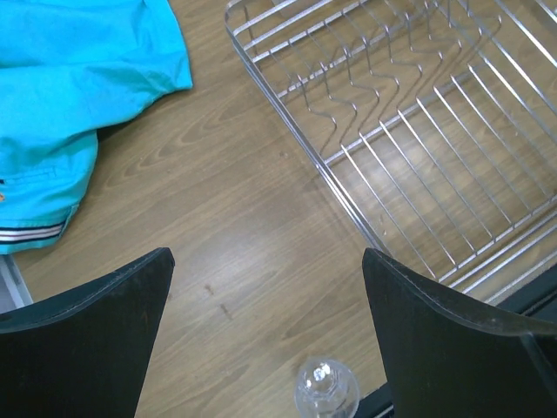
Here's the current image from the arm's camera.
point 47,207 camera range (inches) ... 15.1
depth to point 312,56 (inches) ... 19.1
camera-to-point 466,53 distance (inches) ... 19.1
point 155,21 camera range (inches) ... 19.1
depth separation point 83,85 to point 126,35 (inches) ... 3.0
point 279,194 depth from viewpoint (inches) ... 17.4
